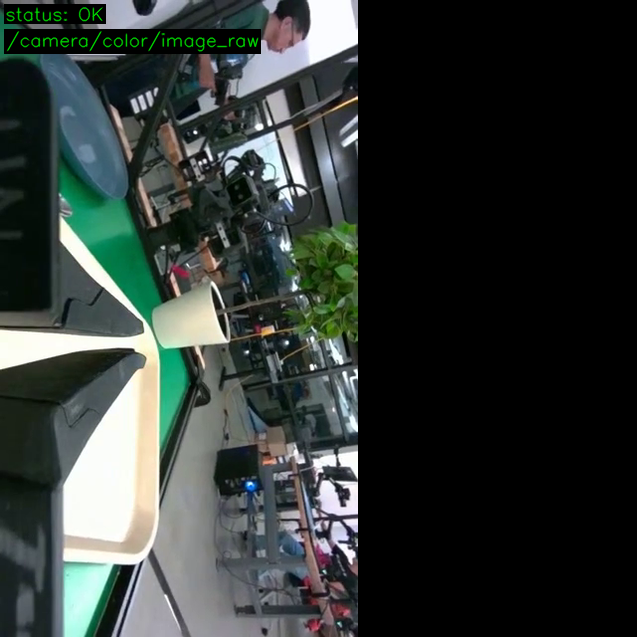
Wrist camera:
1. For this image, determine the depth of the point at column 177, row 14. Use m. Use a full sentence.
Seen from the camera, the point at column 177, row 14 lies at a depth of 0.62 m.
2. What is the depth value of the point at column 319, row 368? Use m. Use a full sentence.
Relative to the camera, the point at column 319, row 368 sits at a depth of 5.23 m.
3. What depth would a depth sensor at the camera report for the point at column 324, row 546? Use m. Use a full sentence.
The distance between the camera and the point at column 324, row 546 comes out to 3.27 m.
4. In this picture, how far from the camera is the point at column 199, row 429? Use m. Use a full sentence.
The camera sees the point at column 199, row 429 at a depth of 3.46 m.
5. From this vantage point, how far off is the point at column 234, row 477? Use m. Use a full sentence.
In this image, the depth of the point at column 234, row 477 is roughly 3.41 m.
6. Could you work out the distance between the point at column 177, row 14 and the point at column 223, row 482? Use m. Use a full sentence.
The real-world distance between the point at column 177, row 14 and the point at column 223, row 482 is approximately 3.70 m.
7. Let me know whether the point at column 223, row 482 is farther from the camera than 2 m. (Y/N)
Y
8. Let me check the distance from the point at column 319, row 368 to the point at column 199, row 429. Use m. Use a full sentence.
The actual distance between the point at column 319, row 368 and the point at column 199, row 429 is close to 2.71 m.
